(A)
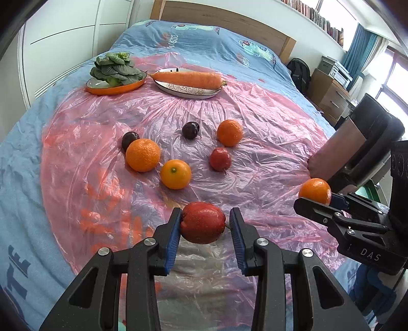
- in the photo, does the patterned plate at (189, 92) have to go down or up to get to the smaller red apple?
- down
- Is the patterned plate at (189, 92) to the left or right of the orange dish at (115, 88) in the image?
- right
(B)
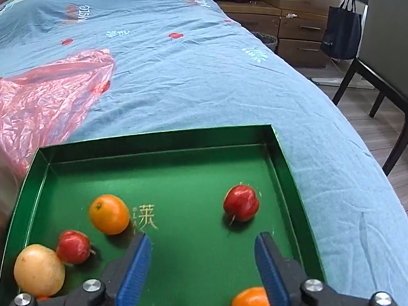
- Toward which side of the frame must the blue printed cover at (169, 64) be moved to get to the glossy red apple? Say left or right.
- right
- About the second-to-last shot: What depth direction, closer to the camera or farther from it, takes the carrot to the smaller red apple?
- closer
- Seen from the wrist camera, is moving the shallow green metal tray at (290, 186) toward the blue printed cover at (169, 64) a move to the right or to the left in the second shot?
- left
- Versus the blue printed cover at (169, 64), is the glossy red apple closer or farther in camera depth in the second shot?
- closer
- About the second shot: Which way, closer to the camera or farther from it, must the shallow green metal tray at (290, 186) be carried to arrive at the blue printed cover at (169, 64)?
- farther
